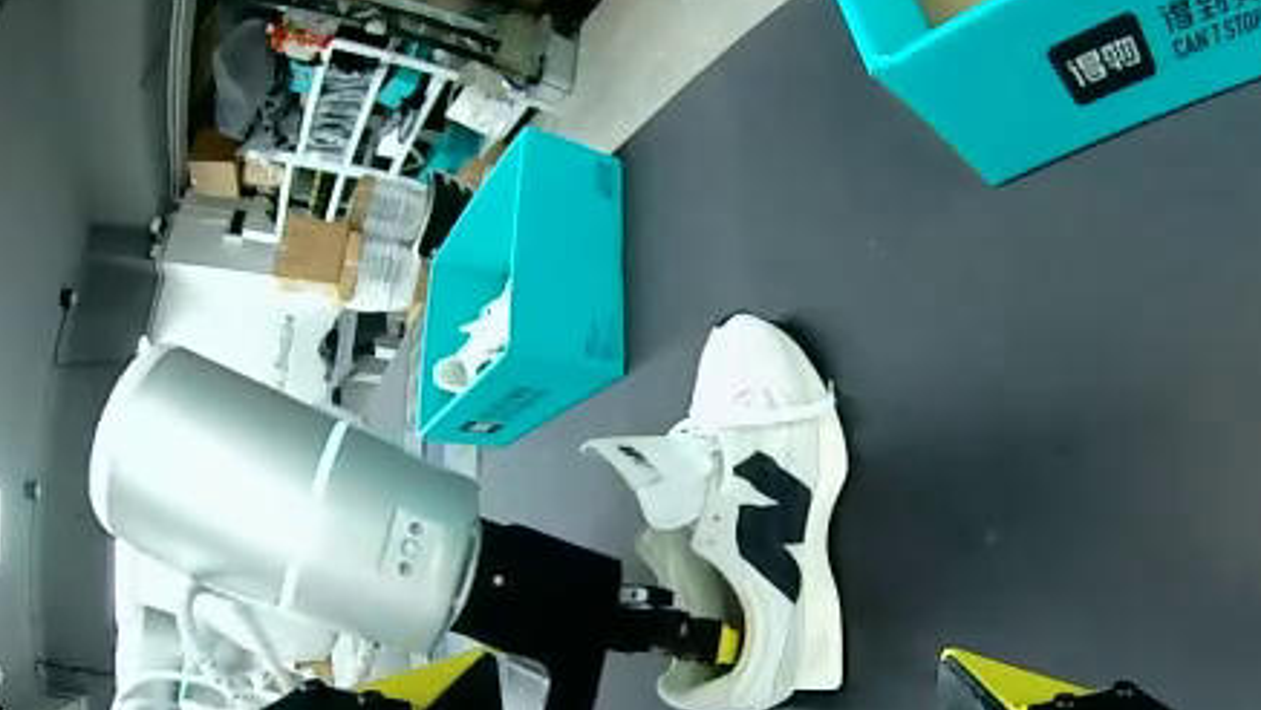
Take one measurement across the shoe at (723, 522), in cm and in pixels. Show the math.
Physical size ≈ 13.7 cm
Endpoints: (647, 546), (840, 486)
Size in pixels = sqrt((840 - 647)^2 + (546 - 486)^2) = 202 px
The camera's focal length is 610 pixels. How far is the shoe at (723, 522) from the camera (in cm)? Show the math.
Distance from the camera = focal length * physical size / size in pixels = 610 * 13.7 / 202 = 41.4 cm
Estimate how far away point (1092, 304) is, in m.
0.295
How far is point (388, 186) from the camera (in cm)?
255.3
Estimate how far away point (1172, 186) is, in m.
0.253
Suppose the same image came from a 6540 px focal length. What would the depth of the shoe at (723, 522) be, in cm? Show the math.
Distance from the camera = focal length * physical size / size in pixels = 6540 * 13.7 / 202 = 443.6 cm
